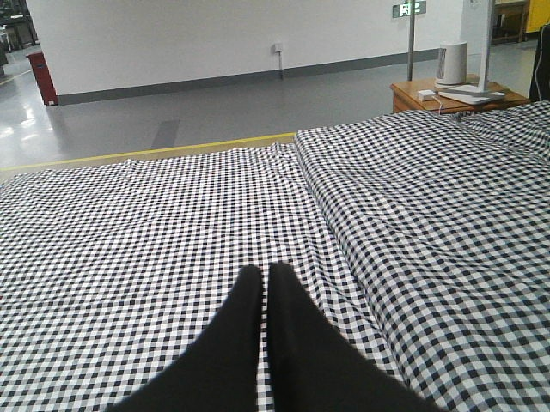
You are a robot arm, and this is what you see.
> Suppose another picture is butted against this photo's left edge. Is the white lamp nearer that shared border than the opposite edge?
no
> If only the right half of the picture were blacked out, would the white lamp be mostly blacked out too?
yes
